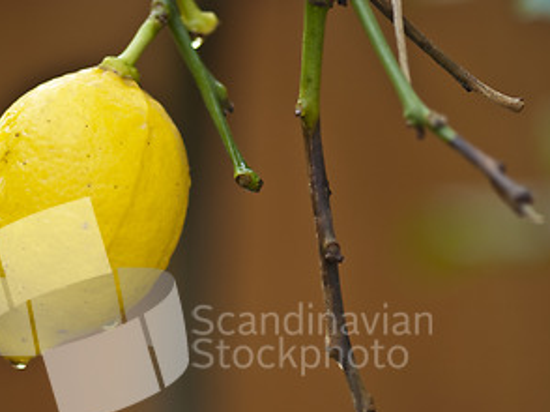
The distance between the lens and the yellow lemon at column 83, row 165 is 17.7 in.
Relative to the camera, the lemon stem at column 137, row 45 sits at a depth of 18.7 in.
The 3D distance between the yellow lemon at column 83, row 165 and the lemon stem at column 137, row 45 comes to 1.8 in.
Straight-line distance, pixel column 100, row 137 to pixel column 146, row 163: 0.6 in.
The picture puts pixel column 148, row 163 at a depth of 18.1 in.
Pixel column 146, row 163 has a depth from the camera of 18.1 in.
